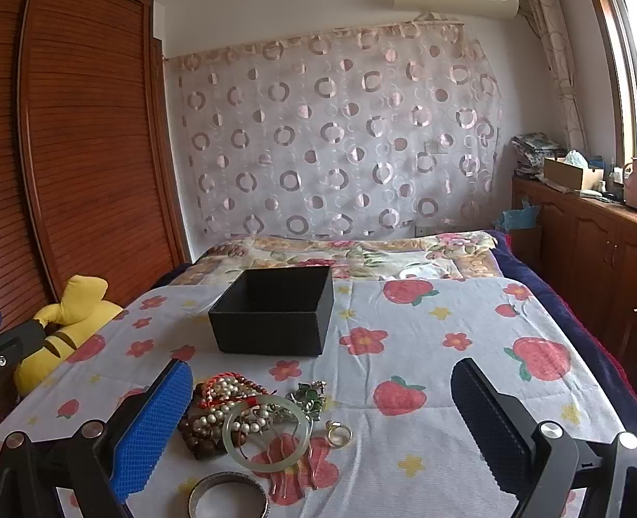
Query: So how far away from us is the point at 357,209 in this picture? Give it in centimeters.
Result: around 223.1 centimetres
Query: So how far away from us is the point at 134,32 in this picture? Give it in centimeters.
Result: around 98.4 centimetres
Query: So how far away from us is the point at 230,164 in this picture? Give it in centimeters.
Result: around 222.2 centimetres
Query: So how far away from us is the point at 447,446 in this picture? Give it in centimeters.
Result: around 20.9 centimetres
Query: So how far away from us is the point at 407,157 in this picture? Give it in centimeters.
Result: around 205.4 centimetres
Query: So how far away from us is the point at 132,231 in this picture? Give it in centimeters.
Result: around 114.2 centimetres
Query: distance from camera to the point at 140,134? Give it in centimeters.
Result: around 116.6 centimetres
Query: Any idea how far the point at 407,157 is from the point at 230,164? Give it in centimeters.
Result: around 126.0 centimetres
